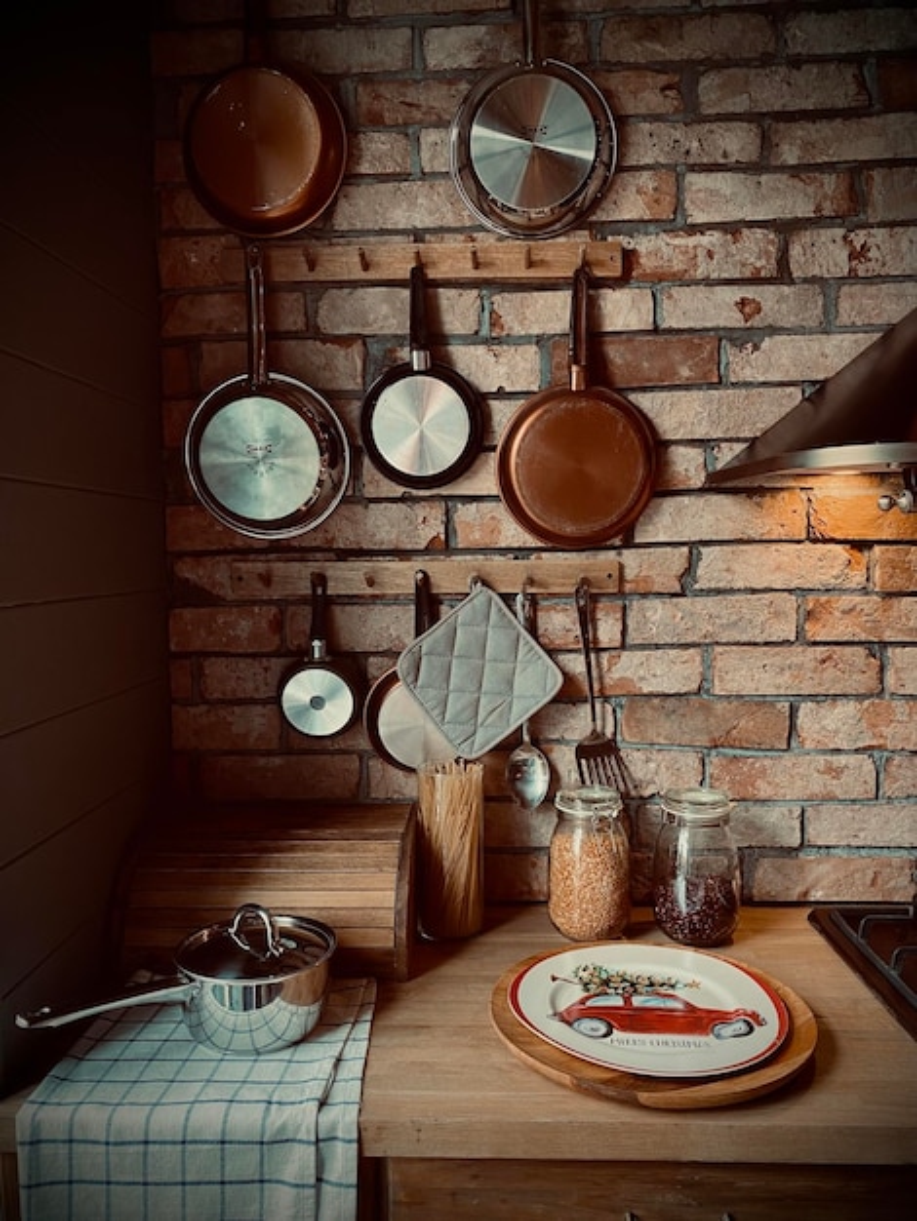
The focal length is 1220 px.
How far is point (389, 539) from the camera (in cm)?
164.3
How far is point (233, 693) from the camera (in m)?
1.663
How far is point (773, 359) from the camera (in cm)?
160.7
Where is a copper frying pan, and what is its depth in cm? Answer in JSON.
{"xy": [576, 455], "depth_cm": 160.6}
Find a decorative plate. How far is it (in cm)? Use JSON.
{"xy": [650, 1009], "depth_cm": 136.5}
